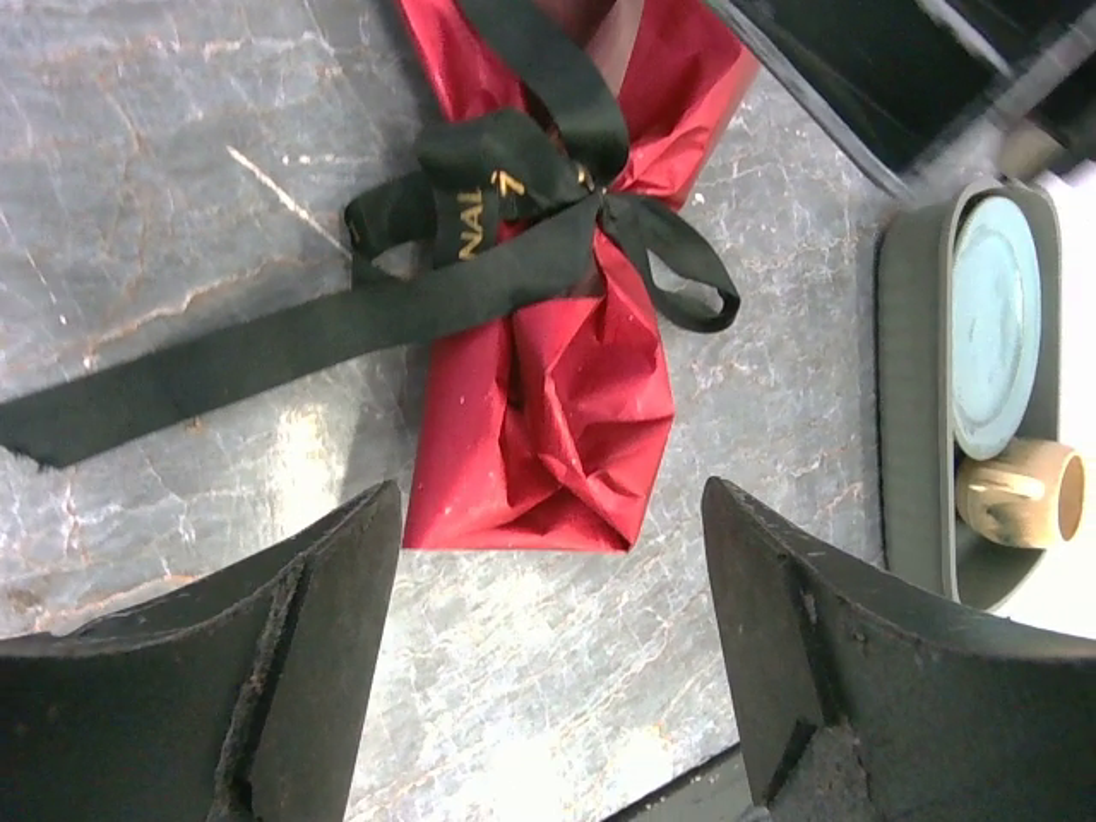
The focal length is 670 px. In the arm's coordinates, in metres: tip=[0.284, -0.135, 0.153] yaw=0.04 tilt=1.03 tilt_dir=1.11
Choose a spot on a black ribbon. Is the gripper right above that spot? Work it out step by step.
Black ribbon: at (514, 189)
Spot straight below the gripper: (324, 455)
Offset right in the picture ≈ 0.046 m
Offset up in the picture ≈ 0.096 m
Picture right, in the arm's axes = (cos(yaw), sin(yaw)) = (cos(0.04), sin(0.04)) = (0.999, 0.040)
Picture up, in the arm's axes = (-sin(yaw), cos(yaw)) = (-0.040, 0.999)
Move = offset right * picture right + offset up * picture up = 0.046 * (0.999, 0.040) + 0.096 * (-0.040, 0.999) = (0.042, 0.098) m
New position = tip + move = (0.284, -0.135) + (0.042, 0.098) = (0.326, -0.037) m
Length of the move = sqrt(0.042^2 + 0.098^2) = 0.107 m
Lined up (within 0.02 m)? 0.107 >= 0.02, so no
